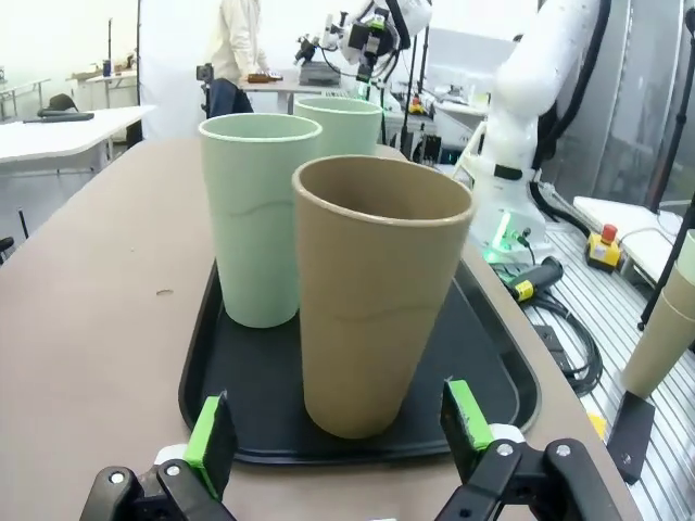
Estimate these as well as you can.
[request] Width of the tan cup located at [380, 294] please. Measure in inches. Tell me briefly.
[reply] The real width of the tan cup located at [380, 294] is roughly 2.8 in.
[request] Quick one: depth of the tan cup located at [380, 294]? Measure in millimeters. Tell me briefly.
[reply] In this image, the depth of the tan cup located at [380, 294] is roughly 167 mm.
